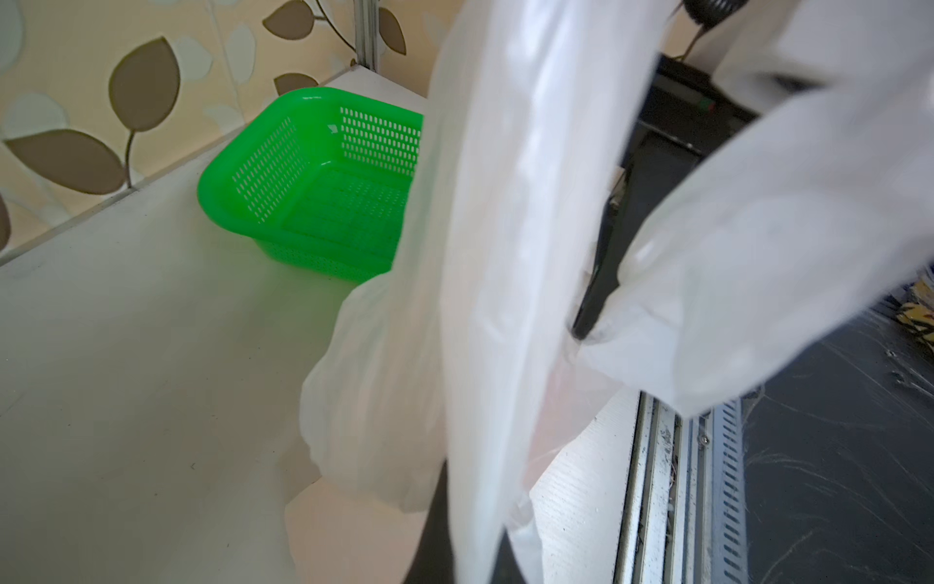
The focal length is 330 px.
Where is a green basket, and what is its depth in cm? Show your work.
Pixel: (306, 185)
Edge pixels: (285, 262), (332, 88)
Size in the image = √((332 - 285)² + (262 - 88)²) = 180 px
Real size ≈ 24.4 cm
Distance = focal length × real size / size in the image = 330 × 24.4 / 180 = 44.7 cm
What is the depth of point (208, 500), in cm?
28.1
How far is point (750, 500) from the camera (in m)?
0.371
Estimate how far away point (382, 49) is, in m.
0.726
